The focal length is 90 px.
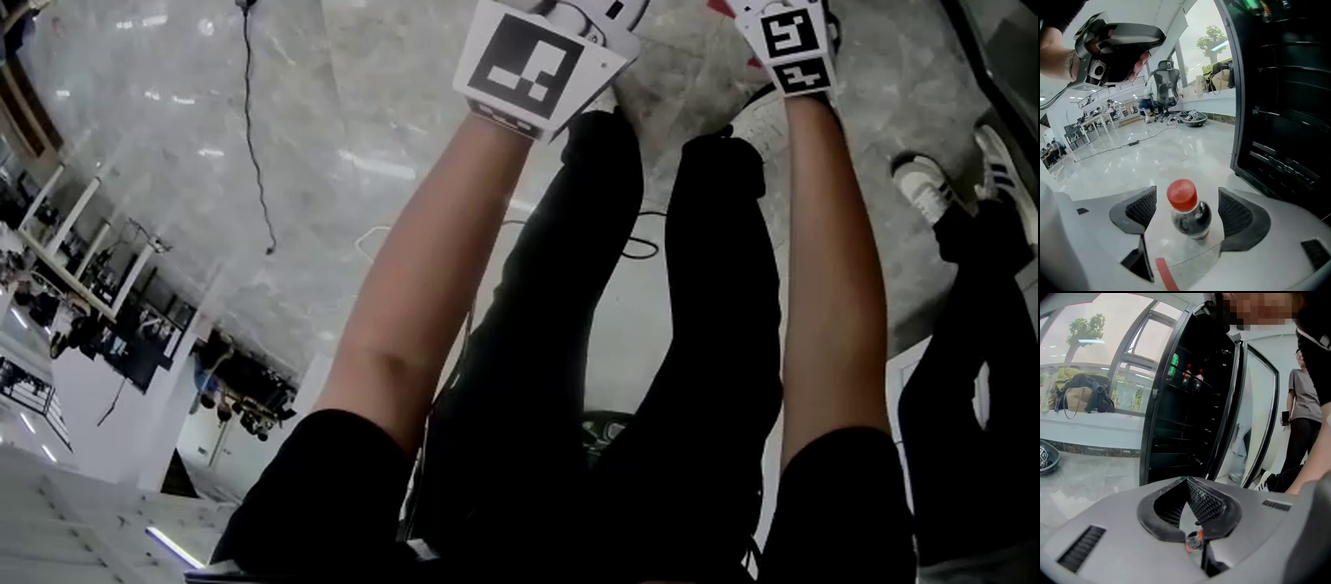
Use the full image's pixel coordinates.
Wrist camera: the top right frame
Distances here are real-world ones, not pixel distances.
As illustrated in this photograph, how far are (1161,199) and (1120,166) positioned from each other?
0.468 meters

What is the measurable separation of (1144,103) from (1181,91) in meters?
0.967

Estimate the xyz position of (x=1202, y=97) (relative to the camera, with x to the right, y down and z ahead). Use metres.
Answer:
(0.264, -0.760, 1.224)

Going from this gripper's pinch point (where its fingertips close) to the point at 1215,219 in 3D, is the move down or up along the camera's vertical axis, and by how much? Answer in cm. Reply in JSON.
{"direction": "down", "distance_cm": 17.9}

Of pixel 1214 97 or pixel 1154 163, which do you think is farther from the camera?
pixel 1214 97

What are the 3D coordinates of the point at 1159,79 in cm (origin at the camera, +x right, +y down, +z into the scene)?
(-45.5, -117.7, 126.3)

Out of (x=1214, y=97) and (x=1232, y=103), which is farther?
(x=1214, y=97)

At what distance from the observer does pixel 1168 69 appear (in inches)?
47.01

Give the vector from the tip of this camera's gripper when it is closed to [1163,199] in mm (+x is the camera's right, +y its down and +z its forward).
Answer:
(-78, 164, 196)

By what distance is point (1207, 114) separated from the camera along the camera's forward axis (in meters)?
1.298

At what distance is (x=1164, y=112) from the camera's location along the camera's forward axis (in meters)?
2.023

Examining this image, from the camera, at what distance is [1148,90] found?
1578 millimetres

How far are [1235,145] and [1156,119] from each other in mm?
2179

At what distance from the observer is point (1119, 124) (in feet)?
9.491

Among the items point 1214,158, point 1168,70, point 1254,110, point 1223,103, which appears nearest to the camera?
point 1254,110

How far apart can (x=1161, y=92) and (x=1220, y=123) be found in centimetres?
121.5

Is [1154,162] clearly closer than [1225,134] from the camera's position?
Yes

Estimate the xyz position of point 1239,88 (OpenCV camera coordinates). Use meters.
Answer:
(0.166, -0.176, 0.211)

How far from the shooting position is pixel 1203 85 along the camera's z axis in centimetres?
109.6

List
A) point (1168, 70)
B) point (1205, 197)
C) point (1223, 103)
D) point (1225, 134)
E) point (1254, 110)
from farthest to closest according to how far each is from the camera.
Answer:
point (1168, 70), point (1223, 103), point (1225, 134), point (1205, 197), point (1254, 110)

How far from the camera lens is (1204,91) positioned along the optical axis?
1141 mm

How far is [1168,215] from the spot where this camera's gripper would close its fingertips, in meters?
0.240

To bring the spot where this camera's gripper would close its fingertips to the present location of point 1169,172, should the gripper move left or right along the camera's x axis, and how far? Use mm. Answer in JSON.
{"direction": "left", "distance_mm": 77}

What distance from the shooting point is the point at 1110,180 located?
419mm

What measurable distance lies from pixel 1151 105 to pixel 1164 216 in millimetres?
2292

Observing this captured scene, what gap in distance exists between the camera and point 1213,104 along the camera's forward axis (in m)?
1.075

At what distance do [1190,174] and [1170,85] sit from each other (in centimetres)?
163.2
